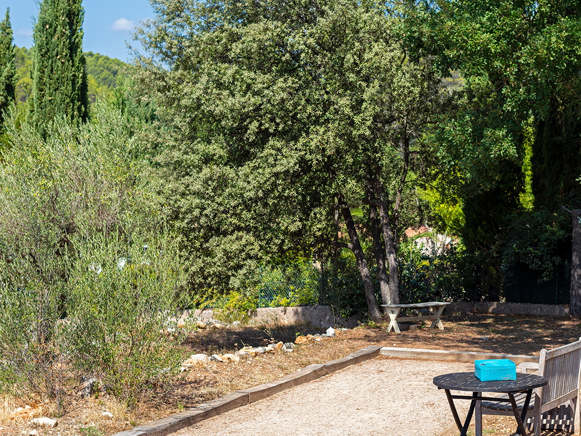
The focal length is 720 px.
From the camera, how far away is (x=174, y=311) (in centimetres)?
883

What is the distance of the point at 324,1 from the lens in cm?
1404

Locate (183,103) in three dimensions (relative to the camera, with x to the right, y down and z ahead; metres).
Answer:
(-1.99, -2.14, 13.43)

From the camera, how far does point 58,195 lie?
11.9m

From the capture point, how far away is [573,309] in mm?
17527

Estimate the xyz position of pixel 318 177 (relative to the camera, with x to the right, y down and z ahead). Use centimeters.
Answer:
(57, -82, 1460)

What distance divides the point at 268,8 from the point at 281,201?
12.6ft

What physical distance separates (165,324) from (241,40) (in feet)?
21.9

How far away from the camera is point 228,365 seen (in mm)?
11170

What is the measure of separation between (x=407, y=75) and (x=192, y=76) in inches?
167

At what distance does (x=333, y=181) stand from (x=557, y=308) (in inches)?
293

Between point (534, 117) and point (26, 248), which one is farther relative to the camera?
point (534, 117)

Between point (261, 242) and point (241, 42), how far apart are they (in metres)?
3.77

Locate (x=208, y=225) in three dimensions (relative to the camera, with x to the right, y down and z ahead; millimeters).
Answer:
(-1505, 139, 13271)

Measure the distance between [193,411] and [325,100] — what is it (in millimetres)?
7318

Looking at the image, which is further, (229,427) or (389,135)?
(389,135)

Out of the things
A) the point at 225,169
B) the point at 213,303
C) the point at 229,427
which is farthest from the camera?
the point at 213,303

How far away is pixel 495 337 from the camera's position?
47.8ft

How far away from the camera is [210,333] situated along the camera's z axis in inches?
674

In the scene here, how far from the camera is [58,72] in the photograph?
2783 centimetres

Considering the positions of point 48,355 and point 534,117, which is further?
point 534,117

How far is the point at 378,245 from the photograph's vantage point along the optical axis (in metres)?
16.3

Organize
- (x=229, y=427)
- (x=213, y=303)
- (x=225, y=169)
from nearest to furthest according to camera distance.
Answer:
(x=229, y=427), (x=225, y=169), (x=213, y=303)
